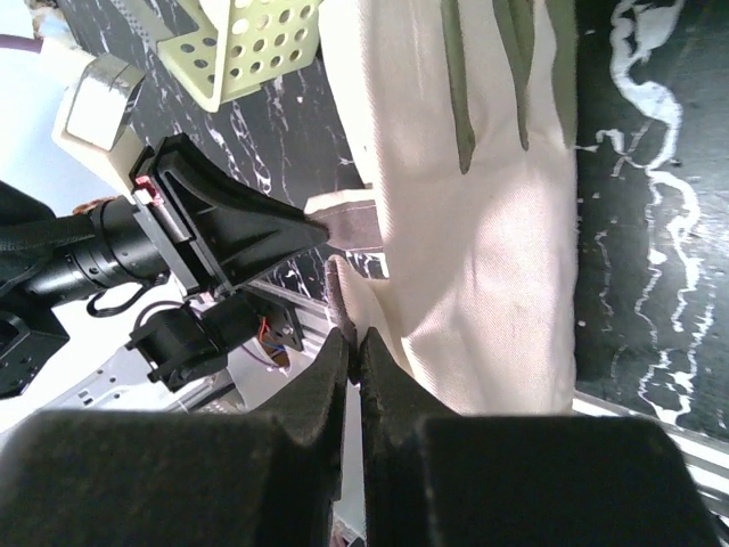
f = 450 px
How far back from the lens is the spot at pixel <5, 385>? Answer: 30.5 centimetres
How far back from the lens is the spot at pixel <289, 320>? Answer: 52.7 centimetres
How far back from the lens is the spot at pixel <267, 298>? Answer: 54.6 centimetres
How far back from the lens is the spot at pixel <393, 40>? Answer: 13.0 centimetres
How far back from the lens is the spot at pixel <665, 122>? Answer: 17.9 centimetres
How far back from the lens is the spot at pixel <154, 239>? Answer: 28.5 centimetres
